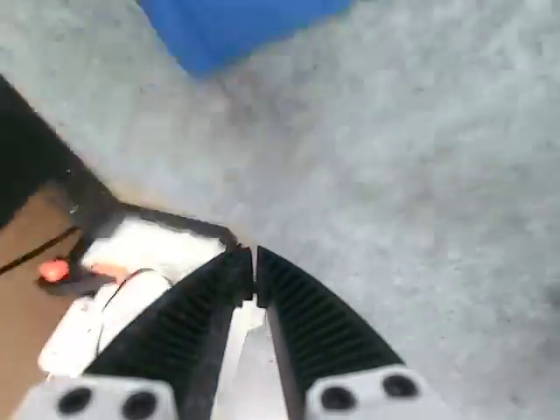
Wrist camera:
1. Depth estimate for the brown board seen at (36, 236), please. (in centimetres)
22.1 centimetres
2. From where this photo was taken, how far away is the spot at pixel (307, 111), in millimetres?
140 millimetres
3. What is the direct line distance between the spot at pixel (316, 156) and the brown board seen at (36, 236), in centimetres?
16.6 centimetres
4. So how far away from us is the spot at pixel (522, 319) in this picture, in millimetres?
201 millimetres
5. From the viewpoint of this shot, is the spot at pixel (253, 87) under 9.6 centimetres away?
no
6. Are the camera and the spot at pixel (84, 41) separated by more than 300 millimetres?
no
